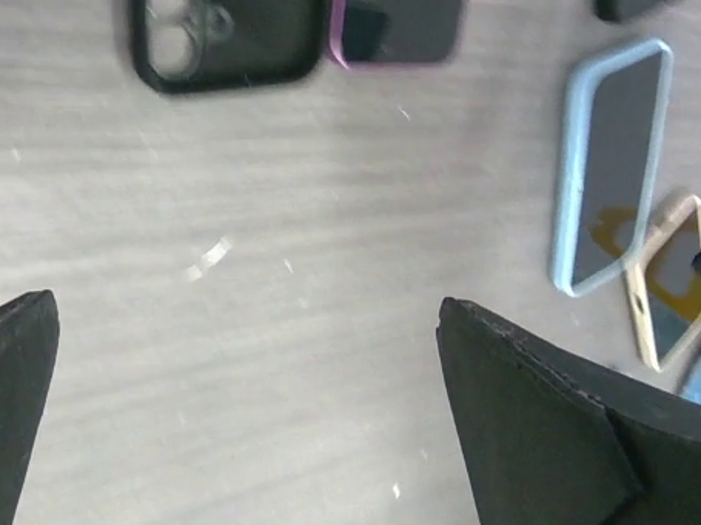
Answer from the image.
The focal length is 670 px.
(1) How far into the scene is the surface at (675, 271), counting from the camera, in cm? Tell me briefly.
Solution: The surface at (675, 271) sits 53.9 cm from the camera.
(2) Need depth of the surface at (193, 130) from the camera. (in cm) Tell me briefly.
Solution: The range from the camera to the surface at (193, 130) is 24.7 cm.
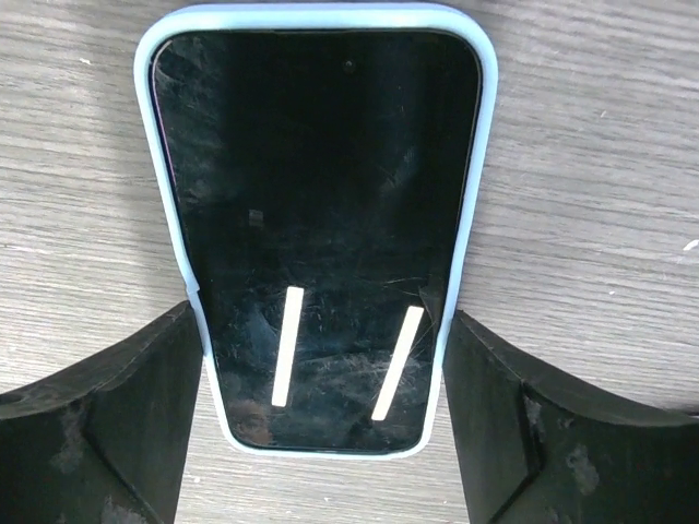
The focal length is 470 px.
(3) How far into the scene is the surface at (571, 255), counting from the camera, in cm? Tell me briefly.
Solution: The surface at (571, 255) sits 14.0 cm from the camera.
(4) Need depth of the surface at (300, 221) from the camera. (in cm) Tell me briefly.
Solution: The range from the camera to the surface at (300, 221) is 11.9 cm.
